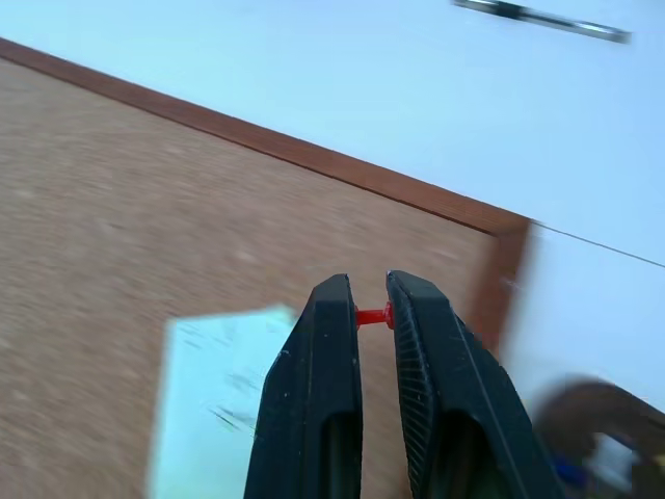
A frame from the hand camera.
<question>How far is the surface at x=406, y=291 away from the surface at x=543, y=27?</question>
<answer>0.338 meters</answer>
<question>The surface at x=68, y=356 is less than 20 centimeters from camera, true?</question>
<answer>yes</answer>
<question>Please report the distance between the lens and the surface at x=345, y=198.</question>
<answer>0.205 meters</answer>
